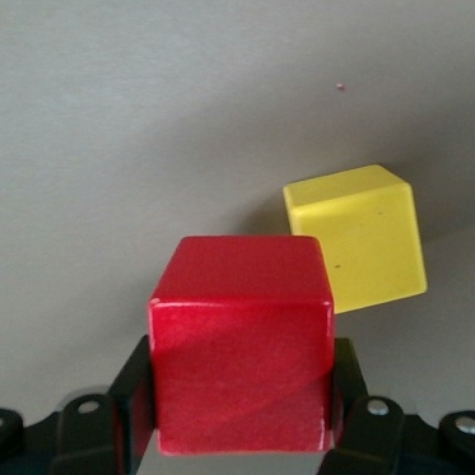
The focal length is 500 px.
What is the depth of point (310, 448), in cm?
14.0
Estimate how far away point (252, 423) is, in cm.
13.9
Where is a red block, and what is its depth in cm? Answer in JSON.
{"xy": [237, 341], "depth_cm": 13.4}
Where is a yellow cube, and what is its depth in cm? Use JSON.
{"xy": [357, 238], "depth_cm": 21.1}
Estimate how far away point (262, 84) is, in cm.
23.7
